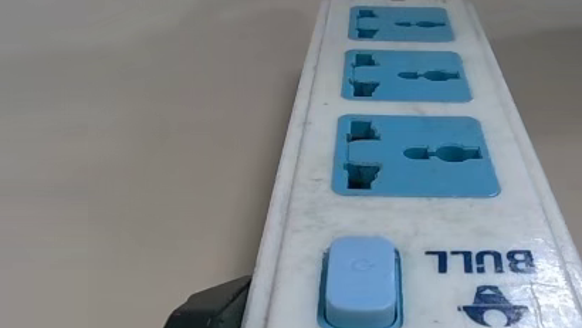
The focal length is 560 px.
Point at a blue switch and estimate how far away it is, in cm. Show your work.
Position in the image: (362, 283)
Endpoints: (324, 283), (399, 283)
Apparent size = 399 - 324 = 75 px
Physical size ≈ 1.1 cm
Distance from the camera = focal length · physical size / apparent size = 560 · 1.1 / 75 = 8.2 cm
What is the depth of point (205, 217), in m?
0.156
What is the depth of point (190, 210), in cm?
15.8
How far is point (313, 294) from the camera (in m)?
0.086
